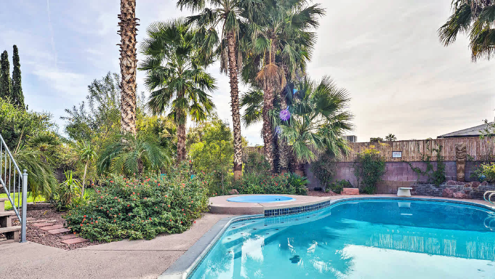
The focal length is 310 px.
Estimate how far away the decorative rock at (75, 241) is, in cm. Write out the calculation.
Endpoints: (60, 241), (88, 240)
Physical span: about 40.0 cm
Apparent span = sqrt((88 - 60)^2 + (241 - 240)^2) = 28 px
Distance = focal length * physical span / apparent span = 310 * 40.0 / 28 = 442.9 cm
